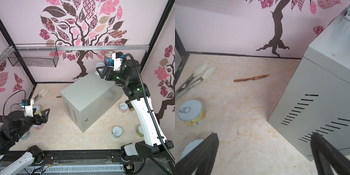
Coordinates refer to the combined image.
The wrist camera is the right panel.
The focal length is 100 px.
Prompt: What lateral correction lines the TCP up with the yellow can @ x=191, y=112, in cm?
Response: Close to 24.9 cm left.

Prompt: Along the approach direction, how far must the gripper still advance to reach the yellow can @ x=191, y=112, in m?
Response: It's 0.205 m.

